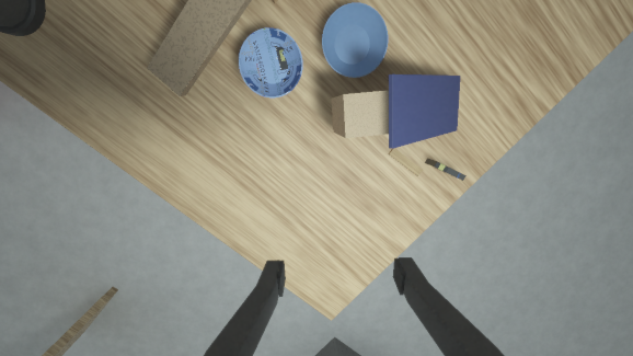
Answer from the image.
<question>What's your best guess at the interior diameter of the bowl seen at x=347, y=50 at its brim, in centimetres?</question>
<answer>9.1 centimetres</answer>
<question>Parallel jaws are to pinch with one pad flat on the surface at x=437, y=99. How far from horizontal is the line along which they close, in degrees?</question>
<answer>49°</answer>
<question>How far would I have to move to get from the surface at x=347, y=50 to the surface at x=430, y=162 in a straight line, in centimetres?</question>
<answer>21.8 centimetres</answer>
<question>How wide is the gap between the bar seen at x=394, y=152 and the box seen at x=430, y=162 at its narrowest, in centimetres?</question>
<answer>1.1 centimetres</answer>
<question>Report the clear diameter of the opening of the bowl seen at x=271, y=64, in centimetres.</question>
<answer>8.6 centimetres</answer>
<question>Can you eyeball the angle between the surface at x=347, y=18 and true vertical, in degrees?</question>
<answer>44°</answer>
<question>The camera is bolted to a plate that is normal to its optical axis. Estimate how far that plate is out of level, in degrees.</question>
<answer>13°</answer>
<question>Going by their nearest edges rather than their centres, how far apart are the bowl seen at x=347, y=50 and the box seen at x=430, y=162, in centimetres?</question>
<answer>17.0 centimetres</answer>
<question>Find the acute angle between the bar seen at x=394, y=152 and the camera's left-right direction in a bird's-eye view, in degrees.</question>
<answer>35°</answer>
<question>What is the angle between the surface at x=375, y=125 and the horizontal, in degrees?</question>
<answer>0°</answer>
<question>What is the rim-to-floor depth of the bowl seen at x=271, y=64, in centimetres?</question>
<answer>2.8 centimetres</answer>
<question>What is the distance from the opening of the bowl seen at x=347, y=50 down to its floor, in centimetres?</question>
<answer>2.2 centimetres</answer>
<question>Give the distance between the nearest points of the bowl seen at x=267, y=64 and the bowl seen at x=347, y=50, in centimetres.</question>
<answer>3.1 centimetres</answer>
